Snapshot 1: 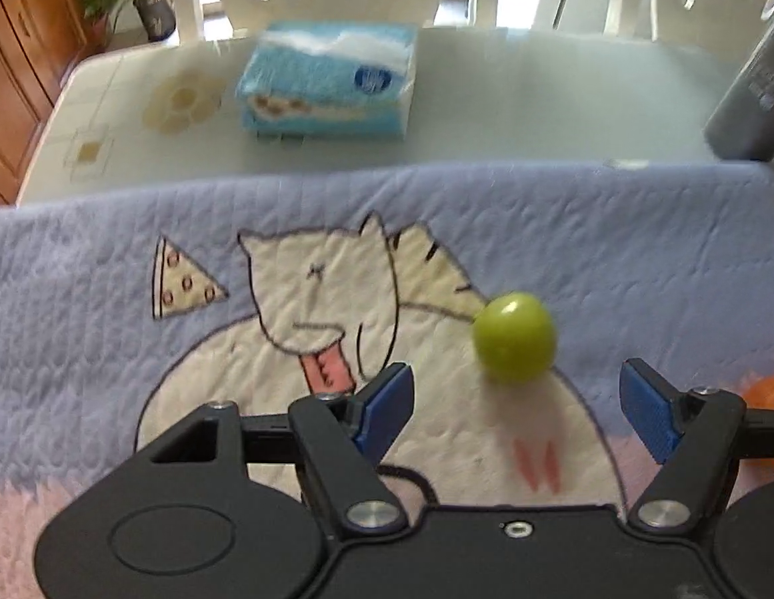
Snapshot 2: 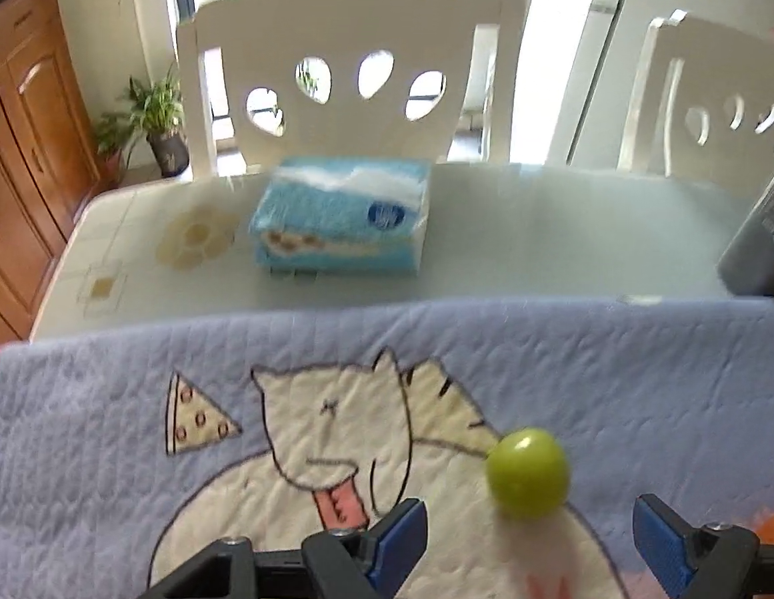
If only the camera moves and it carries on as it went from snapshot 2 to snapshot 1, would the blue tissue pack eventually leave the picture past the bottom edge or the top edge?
the top edge
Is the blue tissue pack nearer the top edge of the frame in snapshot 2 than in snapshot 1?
no
